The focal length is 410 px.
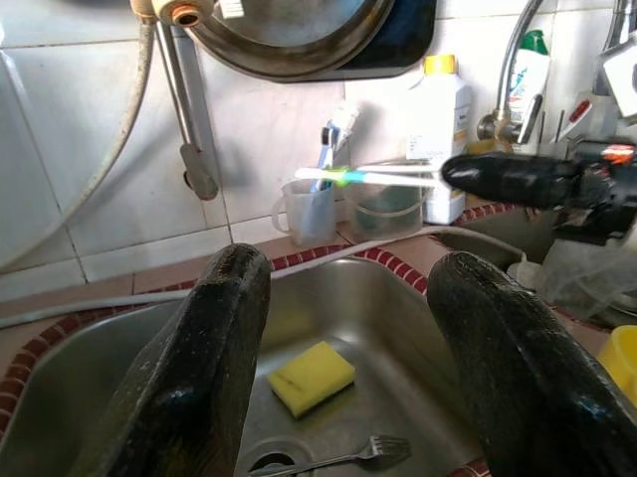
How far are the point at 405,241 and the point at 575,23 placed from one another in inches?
19.33

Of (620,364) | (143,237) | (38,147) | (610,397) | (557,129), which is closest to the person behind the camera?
(610,397)

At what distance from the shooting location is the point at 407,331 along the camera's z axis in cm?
46.9

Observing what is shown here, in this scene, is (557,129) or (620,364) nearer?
(620,364)

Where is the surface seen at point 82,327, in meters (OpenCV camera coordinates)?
(-0.253, 0.097, 0.423)

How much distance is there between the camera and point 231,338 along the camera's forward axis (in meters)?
0.067

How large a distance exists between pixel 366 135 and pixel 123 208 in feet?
1.115

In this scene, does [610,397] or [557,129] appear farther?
[557,129]

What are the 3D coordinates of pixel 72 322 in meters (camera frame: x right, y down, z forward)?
(-0.266, 0.093, 0.426)

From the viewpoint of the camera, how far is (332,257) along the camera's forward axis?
1.691 feet

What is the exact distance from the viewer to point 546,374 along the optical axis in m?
0.061

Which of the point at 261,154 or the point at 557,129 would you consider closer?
the point at 261,154

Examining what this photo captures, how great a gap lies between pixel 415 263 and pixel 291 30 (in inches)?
11.65

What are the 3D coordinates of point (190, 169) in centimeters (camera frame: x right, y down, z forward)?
(-14.1, -7.2, 43.3)

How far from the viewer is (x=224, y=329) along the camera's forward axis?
66mm

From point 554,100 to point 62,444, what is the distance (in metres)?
0.844

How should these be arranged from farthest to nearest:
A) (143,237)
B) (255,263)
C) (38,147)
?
(143,237) > (38,147) > (255,263)

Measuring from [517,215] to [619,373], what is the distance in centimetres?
48.5

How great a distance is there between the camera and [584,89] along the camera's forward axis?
709 millimetres

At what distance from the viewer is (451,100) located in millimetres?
505

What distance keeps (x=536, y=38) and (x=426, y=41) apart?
188mm

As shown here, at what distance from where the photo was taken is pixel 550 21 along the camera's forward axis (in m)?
0.643

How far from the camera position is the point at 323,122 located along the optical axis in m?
0.551
